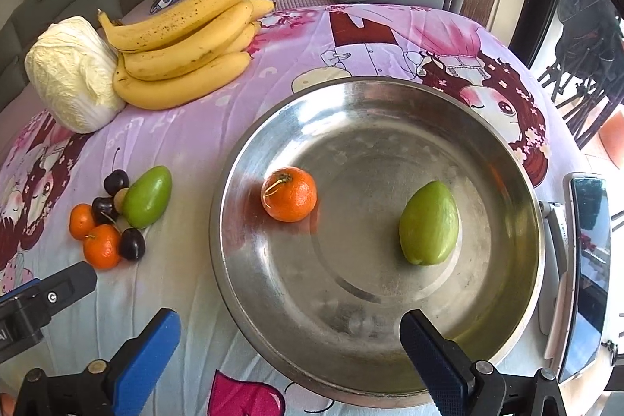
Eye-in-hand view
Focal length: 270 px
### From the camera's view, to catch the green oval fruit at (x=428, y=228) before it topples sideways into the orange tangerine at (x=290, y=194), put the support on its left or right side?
left

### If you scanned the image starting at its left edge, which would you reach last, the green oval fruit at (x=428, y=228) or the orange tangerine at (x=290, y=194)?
the green oval fruit

